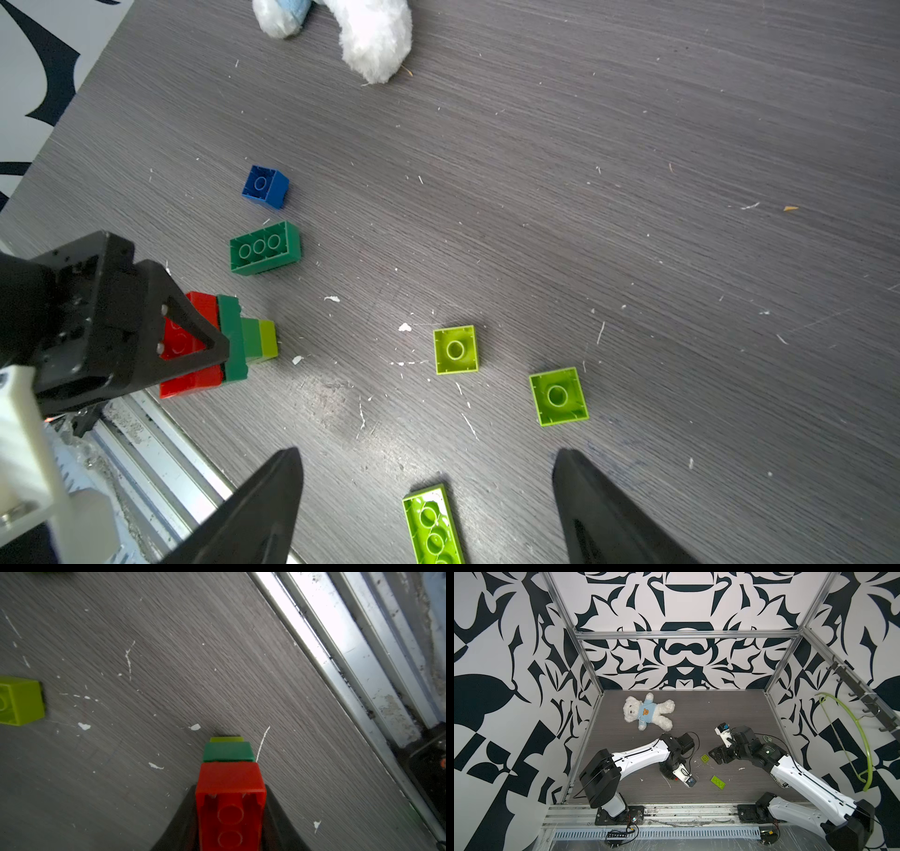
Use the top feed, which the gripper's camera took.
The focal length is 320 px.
Of the pair the lime oblong brick at pixel (433,527) and the blue brick at pixel (264,187), the one farther out is the blue brick.
In reality, the blue brick at pixel (264,187) is 1.6 in wide.
Measured end to end, the dark green oblong brick at pixel (264,248) is approximately 2.8 in.
Of the part-built carrot at pixel (234,337) and the dark green oblong brick at pixel (264,248), the one farther from the camera is the dark green oblong brick.
